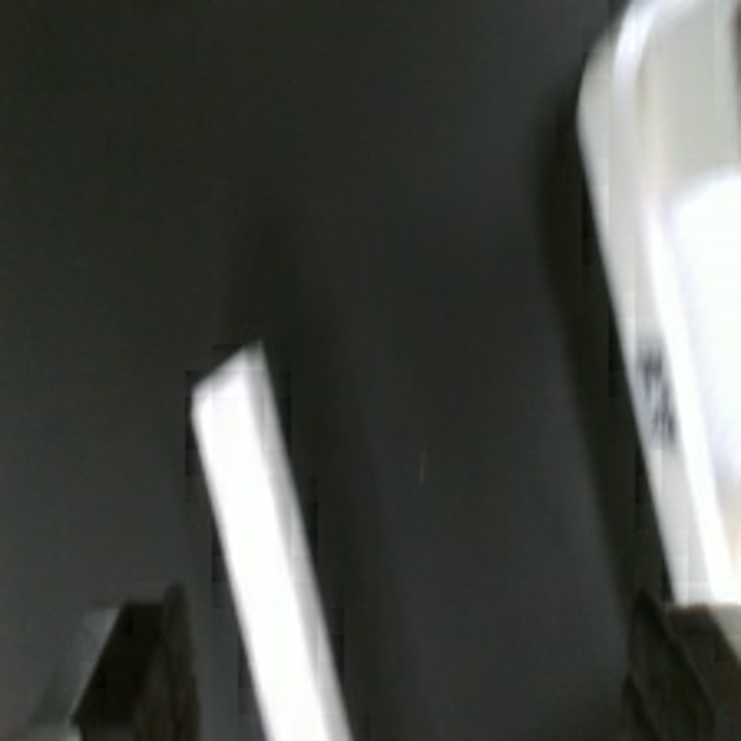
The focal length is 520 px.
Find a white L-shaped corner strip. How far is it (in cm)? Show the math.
Location: (236, 418)
Opposite edges: (227, 560), (304, 542)
Size in pixels = sqrt((304 - 227)^2 + (560 - 542)^2) = 79 px
True size ≈ 2.8 cm
Distance from the camera = focal length * true size / size in pixels = 520 * 2.8 / 79 = 18.4 cm
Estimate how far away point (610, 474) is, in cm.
21.9
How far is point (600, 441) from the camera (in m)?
0.219
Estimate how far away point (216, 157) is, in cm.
21.3
